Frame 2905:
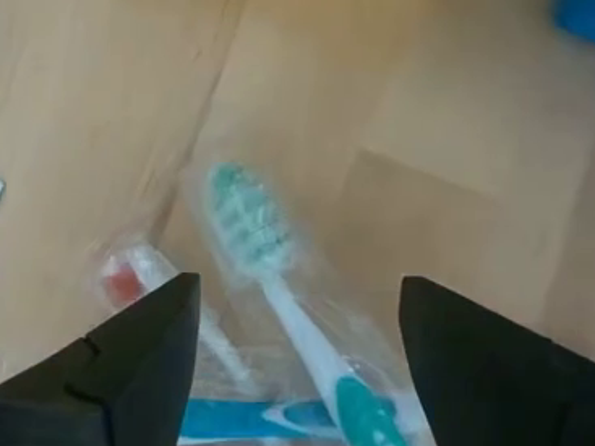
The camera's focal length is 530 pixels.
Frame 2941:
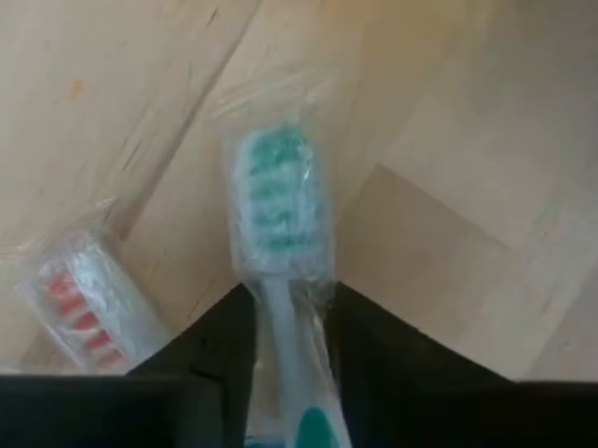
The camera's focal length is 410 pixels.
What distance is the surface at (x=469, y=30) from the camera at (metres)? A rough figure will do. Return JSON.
{"result_m": 0.11}
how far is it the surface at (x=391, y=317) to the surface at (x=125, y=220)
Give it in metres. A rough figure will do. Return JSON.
{"result_m": 0.07}
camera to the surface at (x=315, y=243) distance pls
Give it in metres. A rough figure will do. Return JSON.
{"result_m": 0.10}
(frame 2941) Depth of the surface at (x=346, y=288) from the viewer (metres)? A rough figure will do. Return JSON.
{"result_m": 0.10}
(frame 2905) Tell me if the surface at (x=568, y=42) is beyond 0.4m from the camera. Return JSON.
{"result": false}
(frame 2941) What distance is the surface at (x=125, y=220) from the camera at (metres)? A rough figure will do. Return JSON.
{"result_m": 0.10}
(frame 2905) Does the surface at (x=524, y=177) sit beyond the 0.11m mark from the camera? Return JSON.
{"result": true}
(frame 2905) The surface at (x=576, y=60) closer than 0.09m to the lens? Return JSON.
{"result": false}
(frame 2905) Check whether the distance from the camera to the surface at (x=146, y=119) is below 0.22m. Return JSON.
{"result": true}
